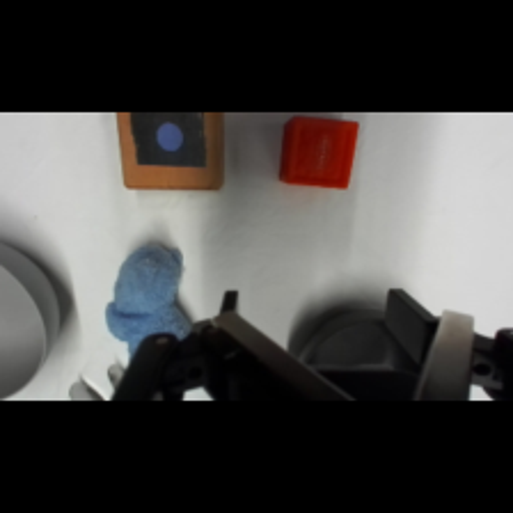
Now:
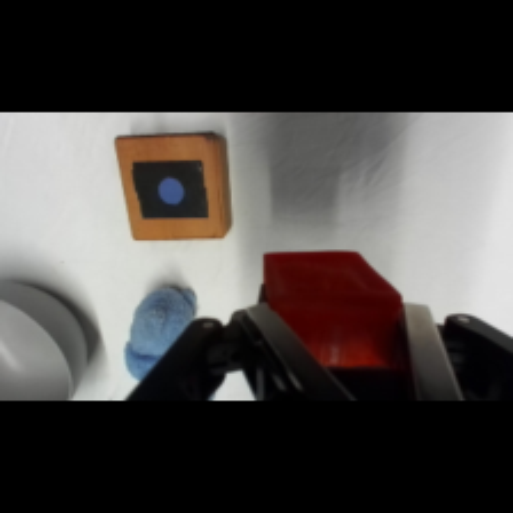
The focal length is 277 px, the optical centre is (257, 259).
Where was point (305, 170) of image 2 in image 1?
hidden
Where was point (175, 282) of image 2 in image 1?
[161, 241]
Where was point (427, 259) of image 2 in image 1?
[398, 222]
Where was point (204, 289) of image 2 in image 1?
[193, 249]
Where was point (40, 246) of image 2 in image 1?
[9, 198]
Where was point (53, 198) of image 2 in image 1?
[30, 144]
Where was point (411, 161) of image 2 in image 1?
[387, 130]
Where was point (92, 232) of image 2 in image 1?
[73, 184]
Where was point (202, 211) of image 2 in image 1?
[200, 160]
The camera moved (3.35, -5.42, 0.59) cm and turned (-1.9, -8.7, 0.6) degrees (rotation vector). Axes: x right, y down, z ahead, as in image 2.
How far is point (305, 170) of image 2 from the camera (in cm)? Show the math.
In image 1: hidden, so can't triangulate
Estimated depth ≈ 25.9 cm
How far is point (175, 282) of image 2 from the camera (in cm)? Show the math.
In image 1: (161, 241)
Lens distortion: small
Corrected for the turn = (161, 241) rotated by (1.9, 8.7, -0.6) degrees = (206, 233)
Disparity in y = 233 - 282 = -49 px
Pixels from centre = 233 - 259 = -26 px
Depth = (focal length * move down - pixels from centre * move ahead) / disparity = (277 * (-5.42) - (-26) * 0.59) / (-49) = (-1501.34 - (-15.34)) / (-49) = -1486 / (-49) = 30.3 cm
